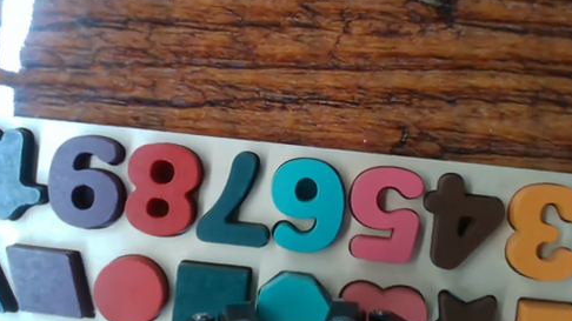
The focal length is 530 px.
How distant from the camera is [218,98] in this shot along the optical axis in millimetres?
280

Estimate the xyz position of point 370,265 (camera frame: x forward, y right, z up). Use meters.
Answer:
(0.268, 0.043, -0.053)

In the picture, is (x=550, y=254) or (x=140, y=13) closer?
(x=550, y=254)

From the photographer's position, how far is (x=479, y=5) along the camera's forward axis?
269 mm

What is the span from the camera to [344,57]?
0.901ft

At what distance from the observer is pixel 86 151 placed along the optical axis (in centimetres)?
27.1

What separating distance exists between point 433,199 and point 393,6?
0.100 m

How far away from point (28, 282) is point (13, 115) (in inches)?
3.44

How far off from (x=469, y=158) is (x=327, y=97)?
0.260 ft

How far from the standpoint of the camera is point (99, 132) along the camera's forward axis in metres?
0.280

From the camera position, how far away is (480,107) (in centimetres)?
27.0

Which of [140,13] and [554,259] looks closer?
[554,259]

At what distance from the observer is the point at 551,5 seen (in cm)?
26.6

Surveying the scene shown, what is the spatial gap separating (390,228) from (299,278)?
51mm

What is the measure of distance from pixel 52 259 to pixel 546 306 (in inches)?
9.72

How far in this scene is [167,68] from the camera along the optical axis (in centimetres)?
28.1

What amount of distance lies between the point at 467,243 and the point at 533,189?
0.135 ft

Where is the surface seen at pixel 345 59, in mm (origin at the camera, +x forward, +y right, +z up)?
(275, 31, 52)

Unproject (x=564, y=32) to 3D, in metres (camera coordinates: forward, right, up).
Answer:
(0.266, 0.141, 0.065)

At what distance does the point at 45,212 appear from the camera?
10.99 inches
